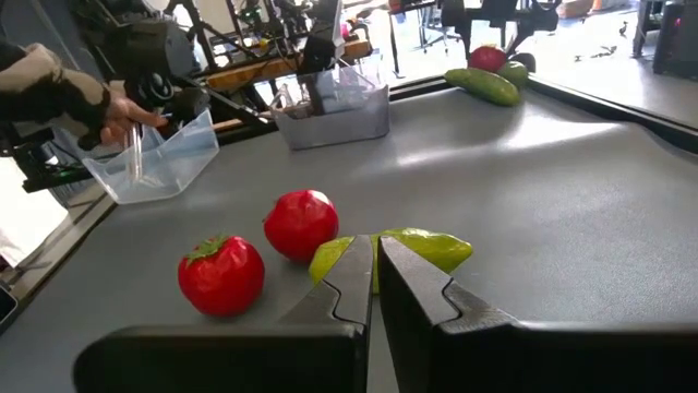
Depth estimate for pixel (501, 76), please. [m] 0.608 m.
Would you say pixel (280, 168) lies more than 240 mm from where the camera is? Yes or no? Yes.
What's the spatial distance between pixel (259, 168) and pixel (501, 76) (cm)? 44.5 cm.
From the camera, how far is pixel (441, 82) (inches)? 29.6 in.
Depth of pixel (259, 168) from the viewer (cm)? 58.9 cm.
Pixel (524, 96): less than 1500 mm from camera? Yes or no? Yes.
